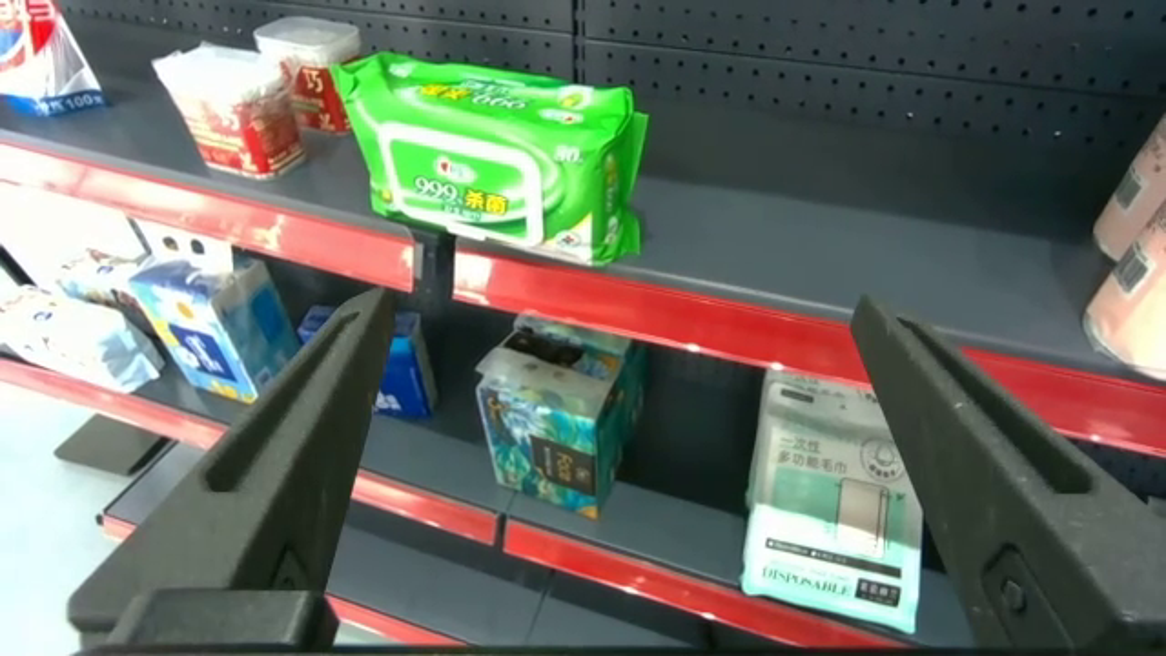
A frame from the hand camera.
Which horizontal direction does the green wipes pack take toward the teal box at (215,312) in this image, right or left? Answer: Left.
To get to the red edge strip in this view, which way must the teal box at (215,312) slide, left or right? Answer: Right.
Thinking about the teal box at (215,312), would the green wipes pack need to go farther away from the camera or closer to the camera to end up in the same spot? Answer: Farther.
Taking the red edge strip as the reference, is the green wipes pack closer or farther from the camera's point of view? Answer: Closer.
